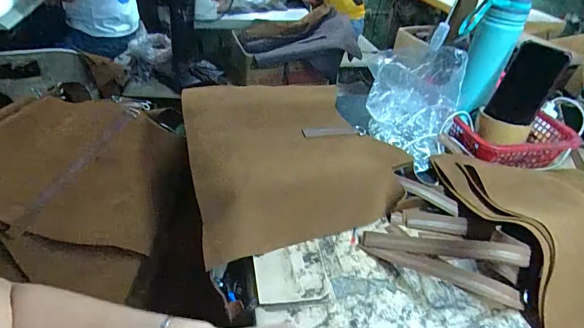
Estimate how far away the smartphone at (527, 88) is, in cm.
64.0
